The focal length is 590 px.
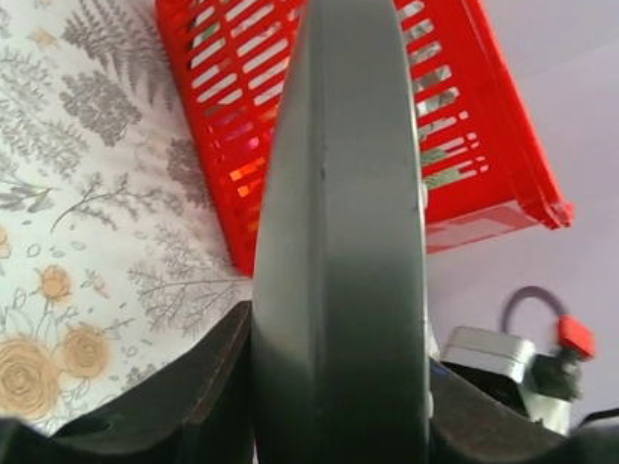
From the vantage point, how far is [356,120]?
7.6cm

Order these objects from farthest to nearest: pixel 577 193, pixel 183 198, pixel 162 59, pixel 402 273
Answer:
pixel 577 193
pixel 162 59
pixel 183 198
pixel 402 273

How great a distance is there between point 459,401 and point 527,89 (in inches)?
38.08

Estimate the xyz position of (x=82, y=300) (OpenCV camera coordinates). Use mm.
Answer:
(-123, 37, 319)

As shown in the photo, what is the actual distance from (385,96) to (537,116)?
3.108 feet

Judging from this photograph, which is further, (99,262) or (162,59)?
(162,59)

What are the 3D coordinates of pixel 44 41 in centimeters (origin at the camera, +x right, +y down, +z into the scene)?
(-16.6, -11.9, 37.1)

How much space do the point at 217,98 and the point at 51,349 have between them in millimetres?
245

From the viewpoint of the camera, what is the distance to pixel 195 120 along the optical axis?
1.577 feet

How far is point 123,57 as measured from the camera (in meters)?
0.442

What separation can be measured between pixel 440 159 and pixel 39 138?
24.0 centimetres

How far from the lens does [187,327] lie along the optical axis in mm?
390

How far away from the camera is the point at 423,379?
69mm

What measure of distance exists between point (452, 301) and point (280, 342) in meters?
0.902

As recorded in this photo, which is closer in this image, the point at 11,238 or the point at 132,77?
the point at 11,238

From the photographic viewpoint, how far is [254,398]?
0.086 metres

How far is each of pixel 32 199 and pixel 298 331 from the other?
0.282m

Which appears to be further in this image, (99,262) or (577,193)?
(577,193)

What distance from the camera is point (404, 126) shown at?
7.7cm

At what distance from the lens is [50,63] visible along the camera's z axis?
368 mm

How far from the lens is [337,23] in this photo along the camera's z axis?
87 millimetres

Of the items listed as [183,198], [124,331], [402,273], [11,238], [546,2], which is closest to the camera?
[402,273]

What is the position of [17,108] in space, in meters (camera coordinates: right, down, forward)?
(-0.163, -0.069, 0.330)
